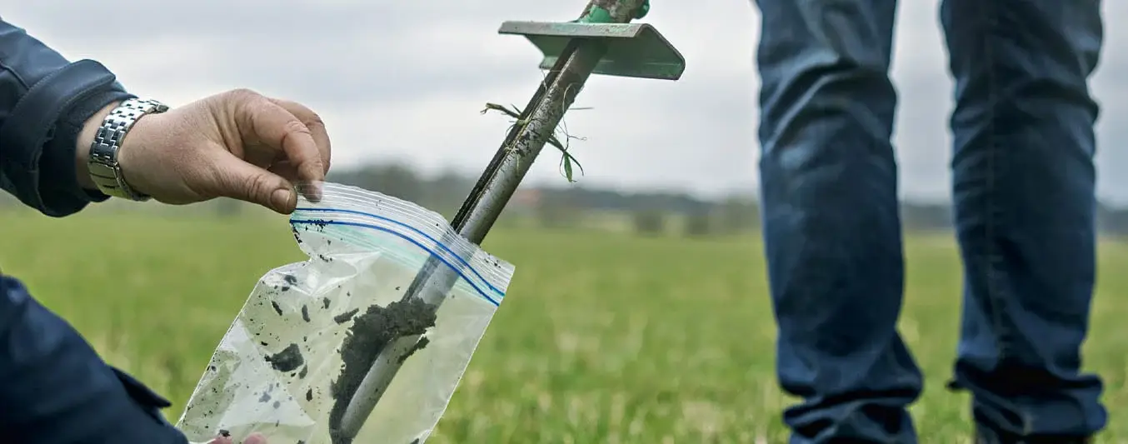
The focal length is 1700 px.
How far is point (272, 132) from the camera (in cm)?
111.0
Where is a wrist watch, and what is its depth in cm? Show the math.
Position in the image: (114, 143)
Opposite edges: (104, 193), (133, 98)
Apparent size = sqrt((133 - 104)^2 + (193 - 98)^2) = 99 px
Physical size: about 6.6 cm
Distance = focal length * physical size / apparent size = 1700 * 6.6 / 99 = 113.3 cm
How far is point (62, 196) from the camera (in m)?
1.17
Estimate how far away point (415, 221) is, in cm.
110.0
